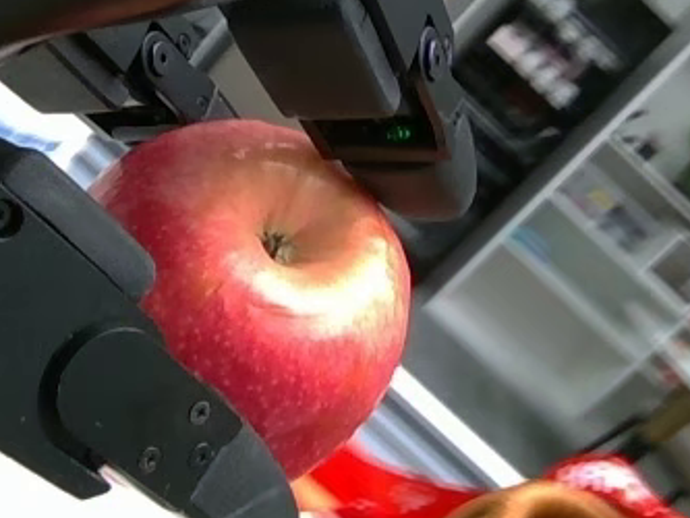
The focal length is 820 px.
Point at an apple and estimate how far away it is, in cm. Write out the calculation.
Position in the image: (274, 289)
Edges: (147, 144), (382, 395)
Span in pixels = √((382 − 147)² + (395 − 144)²) = 344 px
Actual span ≈ 6.3 cm
Depth = focal length × actual span / span in pixels = 820 × 6.3 / 344 = 15.0 cm
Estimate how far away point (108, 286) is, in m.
0.098
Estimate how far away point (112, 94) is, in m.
0.162
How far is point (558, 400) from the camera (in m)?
3.777
